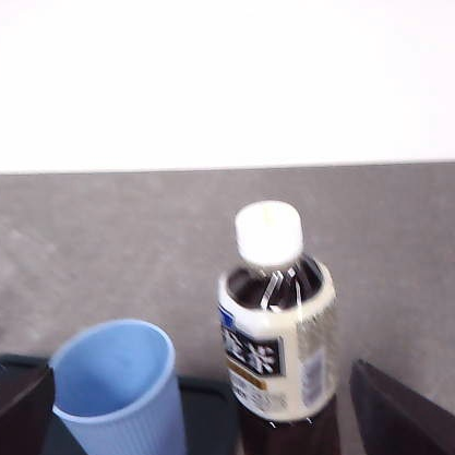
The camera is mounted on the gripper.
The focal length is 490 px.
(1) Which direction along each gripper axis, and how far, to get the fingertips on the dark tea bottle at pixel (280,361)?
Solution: 1.5 inches right, 2.4 inches down, 4.1 inches forward
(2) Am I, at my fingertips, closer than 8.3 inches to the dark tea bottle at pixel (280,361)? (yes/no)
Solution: yes
